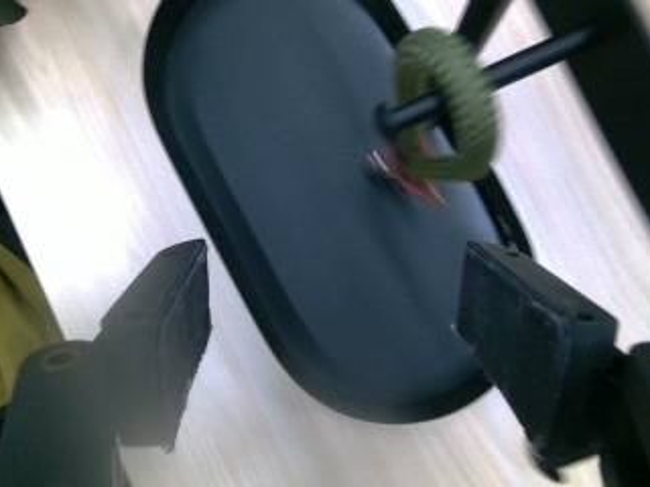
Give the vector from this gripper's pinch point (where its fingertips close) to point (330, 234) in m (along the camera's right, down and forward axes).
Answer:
(0.001, -0.012, 0.161)

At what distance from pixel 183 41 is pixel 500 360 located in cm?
27.3

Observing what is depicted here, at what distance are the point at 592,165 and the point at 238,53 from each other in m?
0.221

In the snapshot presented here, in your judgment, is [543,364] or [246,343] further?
[246,343]

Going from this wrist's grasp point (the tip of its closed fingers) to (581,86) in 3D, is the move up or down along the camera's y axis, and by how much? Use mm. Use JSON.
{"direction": "up", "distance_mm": 39}

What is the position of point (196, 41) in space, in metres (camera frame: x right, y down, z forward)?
(-0.083, -0.130, 0.278)

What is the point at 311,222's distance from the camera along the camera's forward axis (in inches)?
10.83

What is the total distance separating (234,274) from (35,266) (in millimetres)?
146

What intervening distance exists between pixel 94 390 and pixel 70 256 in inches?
10.84

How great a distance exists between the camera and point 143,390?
69mm

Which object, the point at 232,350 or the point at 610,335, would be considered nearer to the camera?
the point at 610,335

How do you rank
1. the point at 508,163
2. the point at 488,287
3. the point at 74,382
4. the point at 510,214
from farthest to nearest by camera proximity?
1. the point at 508,163
2. the point at 510,214
3. the point at 488,287
4. the point at 74,382

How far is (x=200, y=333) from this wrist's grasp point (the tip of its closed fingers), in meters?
0.036

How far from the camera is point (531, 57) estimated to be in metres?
0.087

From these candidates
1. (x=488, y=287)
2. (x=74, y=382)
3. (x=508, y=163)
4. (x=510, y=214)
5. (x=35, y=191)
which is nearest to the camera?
(x=74, y=382)

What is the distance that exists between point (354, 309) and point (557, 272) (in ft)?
0.389

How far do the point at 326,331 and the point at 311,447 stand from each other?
0.075 metres

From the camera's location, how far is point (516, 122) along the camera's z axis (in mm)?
263

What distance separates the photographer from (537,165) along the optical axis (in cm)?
26.3

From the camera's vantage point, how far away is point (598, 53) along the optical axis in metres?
0.086

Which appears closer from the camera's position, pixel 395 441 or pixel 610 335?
pixel 610 335

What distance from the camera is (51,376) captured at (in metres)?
0.060

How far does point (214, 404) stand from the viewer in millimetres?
284

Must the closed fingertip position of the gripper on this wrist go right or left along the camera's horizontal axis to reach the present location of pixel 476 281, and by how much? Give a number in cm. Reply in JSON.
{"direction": "right", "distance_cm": 3.0}

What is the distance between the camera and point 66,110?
290 mm

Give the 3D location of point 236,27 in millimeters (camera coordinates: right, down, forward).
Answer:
(-57, -138, 278)

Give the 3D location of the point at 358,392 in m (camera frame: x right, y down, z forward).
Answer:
(0.020, 0.091, 0.272)
